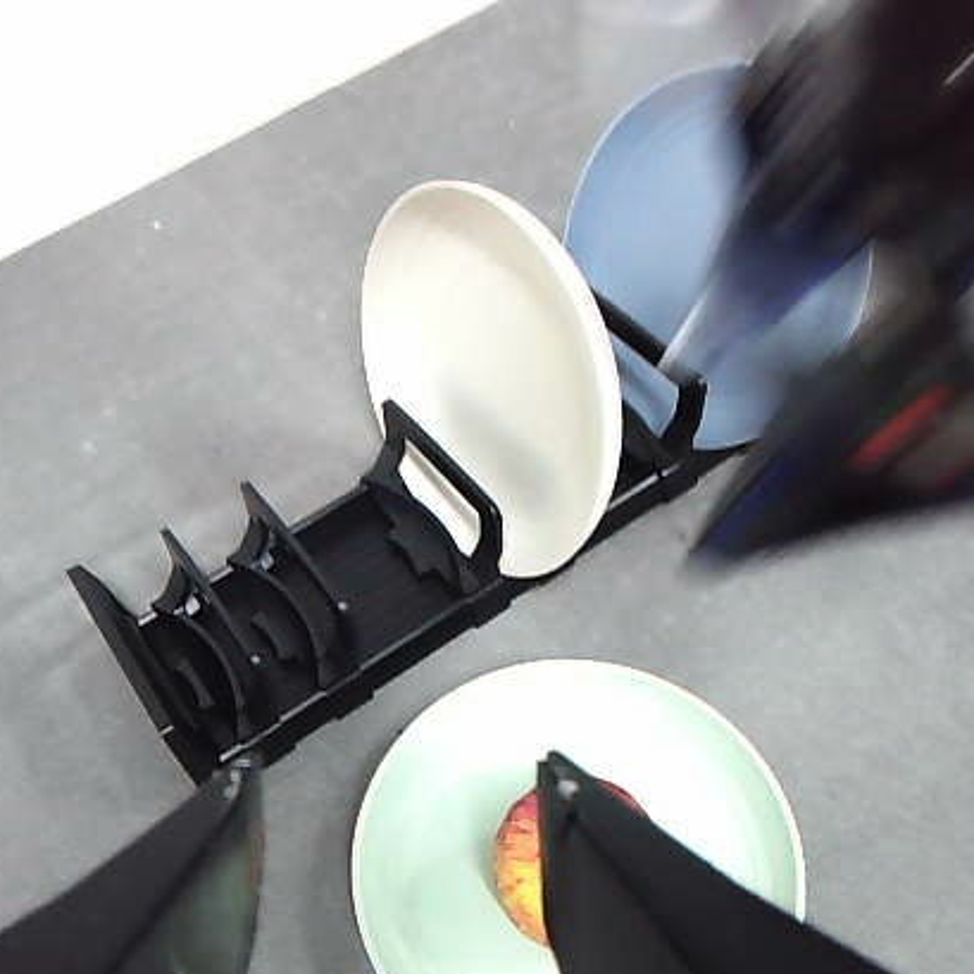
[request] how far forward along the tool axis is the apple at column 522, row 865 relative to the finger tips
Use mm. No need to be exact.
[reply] 269 mm
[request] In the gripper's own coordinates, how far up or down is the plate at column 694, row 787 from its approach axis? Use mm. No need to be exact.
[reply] down by 206 mm
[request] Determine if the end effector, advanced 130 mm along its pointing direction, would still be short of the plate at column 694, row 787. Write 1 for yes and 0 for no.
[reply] 1
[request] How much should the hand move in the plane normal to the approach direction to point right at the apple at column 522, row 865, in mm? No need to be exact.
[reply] right by 51 mm / down by 204 mm
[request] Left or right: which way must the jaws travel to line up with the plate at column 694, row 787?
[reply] right
